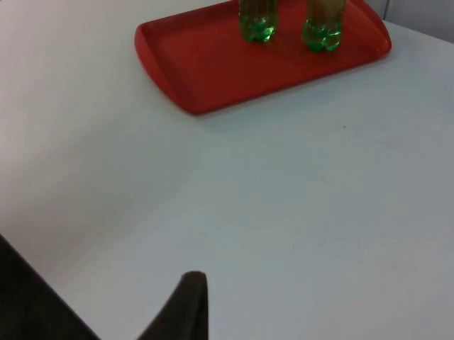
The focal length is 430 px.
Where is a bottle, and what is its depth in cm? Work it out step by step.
Position in the image: (257, 13)
Edges: (239, 21), (277, 21)
Size in pixels = 277 - 239 = 38 px
Real size ~ 6.1 cm
Distance from the camera = focal length * real size / size in pixels = 430 * 6.1 / 38 = 69.0 cm
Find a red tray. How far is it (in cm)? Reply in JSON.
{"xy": [194, 53], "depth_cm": 69.5}
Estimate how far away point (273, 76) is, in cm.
64.2
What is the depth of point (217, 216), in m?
0.481
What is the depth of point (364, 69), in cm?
64.7
